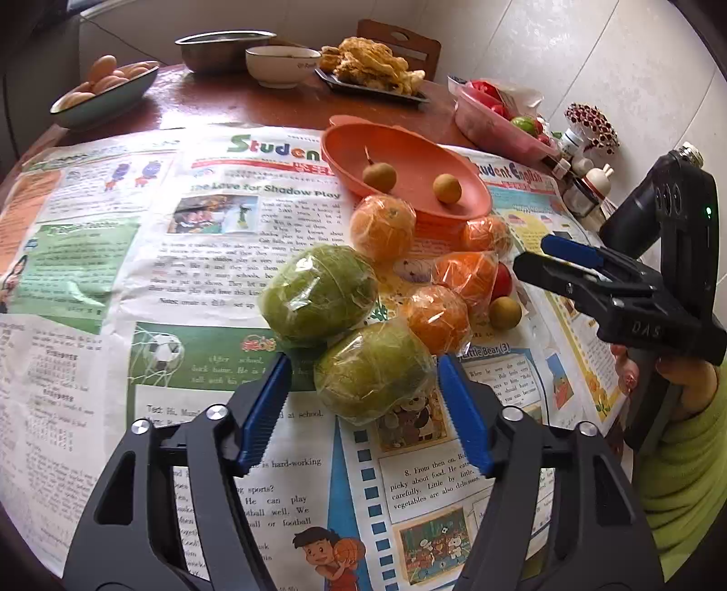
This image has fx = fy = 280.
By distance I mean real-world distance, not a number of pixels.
How much distance lies between the point at (451, 116) and the point at (283, 468), point to point? A rough figure will do. Spell it out.
Answer: fifty-seven centimetres
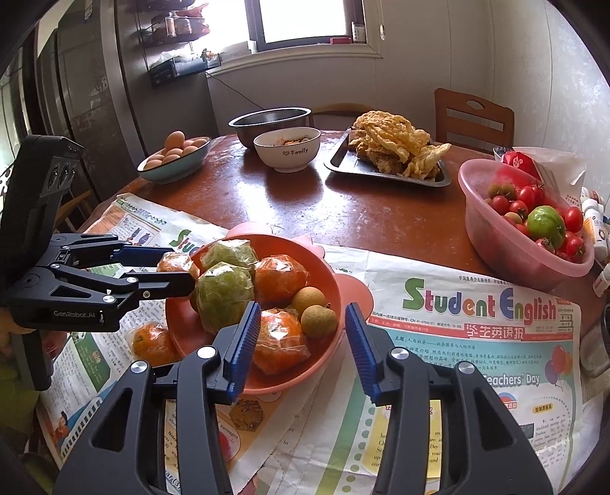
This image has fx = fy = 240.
How much distance lies between the point at (243, 445) and the point at (220, 124), point to point? A rough figure will do. Spell it out.
Answer: one hundred thirty-nine centimetres
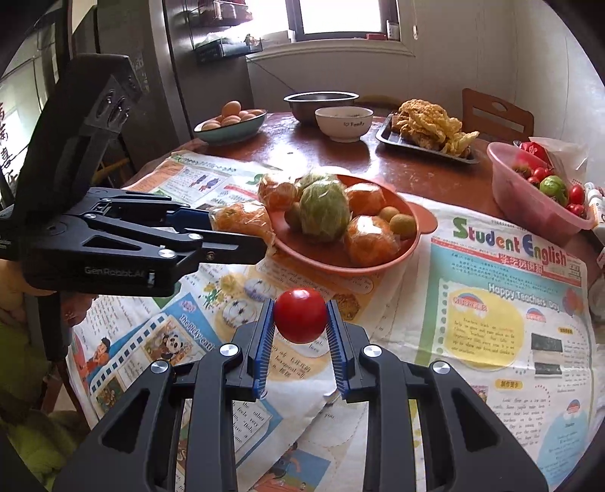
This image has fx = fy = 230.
How much distance lies between the point at (248, 390) and the point at (328, 218), point to point? A rough figure will do. Spell it out.
Answer: fifteen centimetres
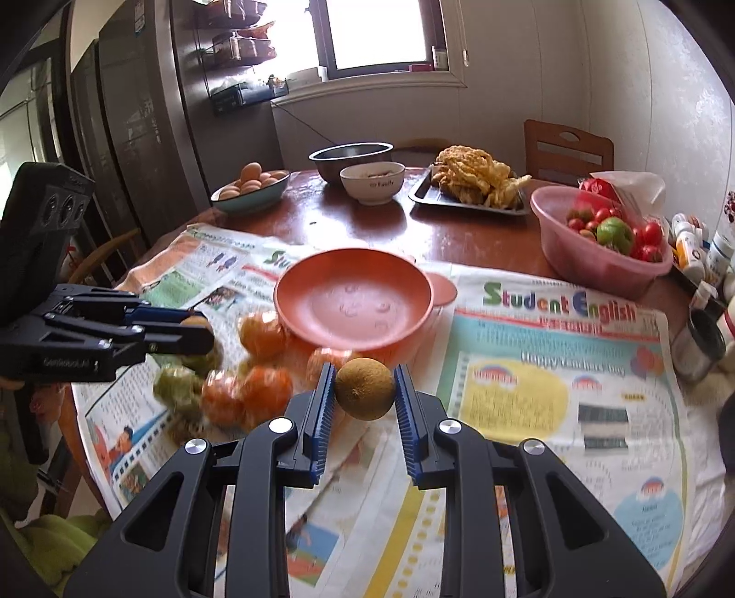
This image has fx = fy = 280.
How much distance lies between the point at (268, 336) and the point at (570, 235), point to point? A rough figure will do. Spell it out.
Answer: twenty-nine centimetres
